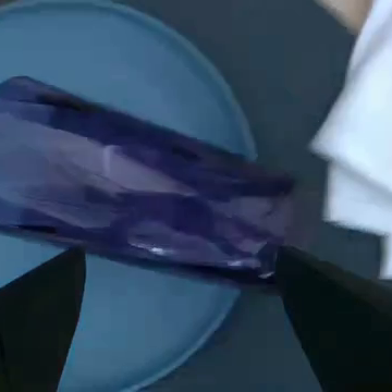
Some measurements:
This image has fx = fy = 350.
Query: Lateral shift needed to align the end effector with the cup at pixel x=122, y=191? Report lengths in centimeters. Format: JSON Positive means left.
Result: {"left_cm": 2.2}
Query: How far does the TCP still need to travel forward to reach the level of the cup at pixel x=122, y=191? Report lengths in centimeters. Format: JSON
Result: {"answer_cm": 7.0}
